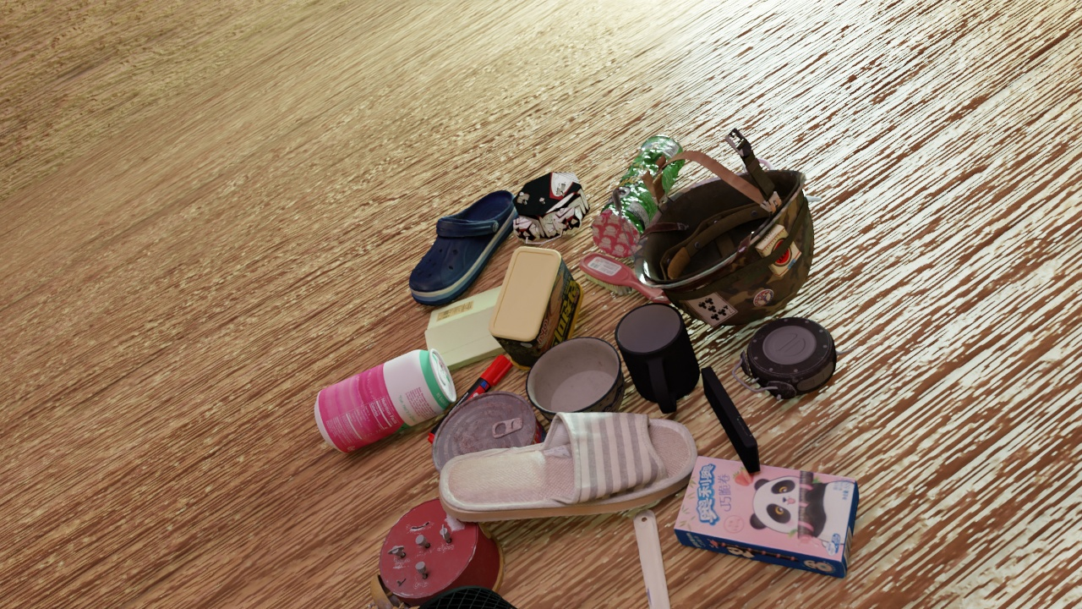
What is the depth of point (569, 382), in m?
0.877
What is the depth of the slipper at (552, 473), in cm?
80.3
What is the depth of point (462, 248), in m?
1.153
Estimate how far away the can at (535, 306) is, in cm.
97.4
